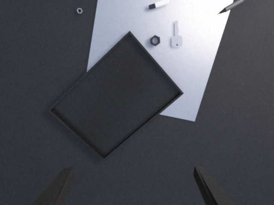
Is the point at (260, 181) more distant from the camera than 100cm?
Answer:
Nope
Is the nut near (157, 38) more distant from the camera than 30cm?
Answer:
Yep
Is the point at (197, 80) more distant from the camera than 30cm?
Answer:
Yep
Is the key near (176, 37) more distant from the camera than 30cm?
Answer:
Yep
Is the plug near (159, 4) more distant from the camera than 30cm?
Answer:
Yep
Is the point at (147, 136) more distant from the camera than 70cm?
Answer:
Nope
